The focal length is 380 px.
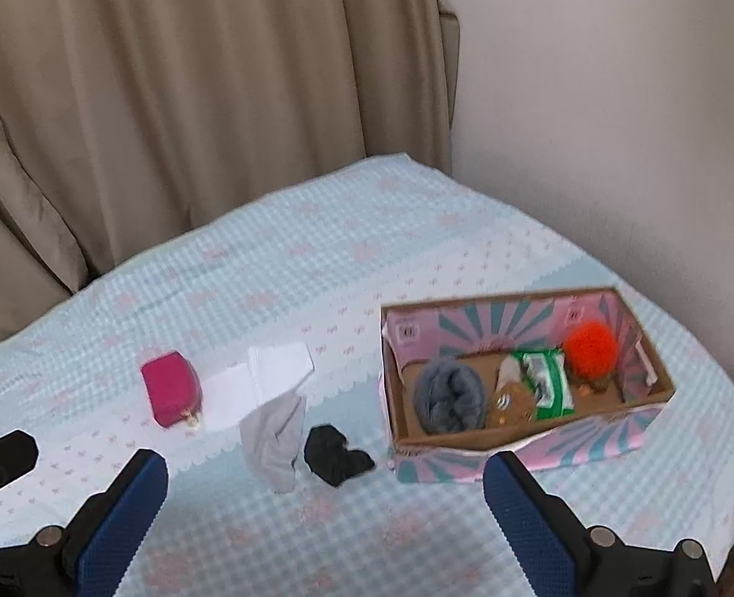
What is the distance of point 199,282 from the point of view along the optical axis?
635mm

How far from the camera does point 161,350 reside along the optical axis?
528mm

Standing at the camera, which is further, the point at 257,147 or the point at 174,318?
the point at 257,147

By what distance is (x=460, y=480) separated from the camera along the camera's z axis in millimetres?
354

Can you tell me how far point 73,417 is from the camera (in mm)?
427

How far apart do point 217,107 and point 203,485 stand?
747 millimetres

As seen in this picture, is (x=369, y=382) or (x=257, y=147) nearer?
(x=369, y=382)

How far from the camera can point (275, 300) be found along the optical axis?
0.588 metres

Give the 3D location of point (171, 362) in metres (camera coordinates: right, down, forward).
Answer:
(-0.265, 0.084, 0.464)

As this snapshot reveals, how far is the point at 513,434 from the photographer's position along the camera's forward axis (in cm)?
29.9

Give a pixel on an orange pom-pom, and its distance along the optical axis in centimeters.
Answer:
(590, 349), 39.1 centimeters

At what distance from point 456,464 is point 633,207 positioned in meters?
0.639

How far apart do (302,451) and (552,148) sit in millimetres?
783

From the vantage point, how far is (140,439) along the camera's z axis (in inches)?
16.06

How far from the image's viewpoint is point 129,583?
0.266 meters

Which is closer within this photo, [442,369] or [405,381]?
[442,369]

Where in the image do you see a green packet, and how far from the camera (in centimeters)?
(547, 383), 38.6 centimeters

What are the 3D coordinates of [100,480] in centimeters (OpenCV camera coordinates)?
(-34.2, 22.8, 36.0)

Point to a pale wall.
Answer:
[630,111]

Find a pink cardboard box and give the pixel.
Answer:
(524, 450)

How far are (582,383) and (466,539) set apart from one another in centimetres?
23.3
